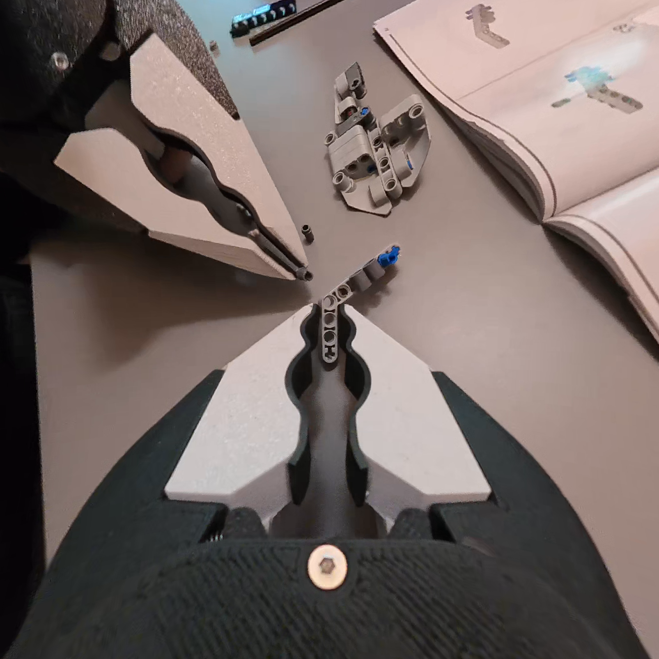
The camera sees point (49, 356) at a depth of 205 mm.
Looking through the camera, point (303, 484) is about 77 mm away.
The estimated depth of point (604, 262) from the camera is 134 mm.
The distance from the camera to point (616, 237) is 131 mm.
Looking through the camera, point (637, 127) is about 147 mm away.
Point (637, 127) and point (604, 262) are 67 mm apart.
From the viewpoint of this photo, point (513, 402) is 135 mm away.
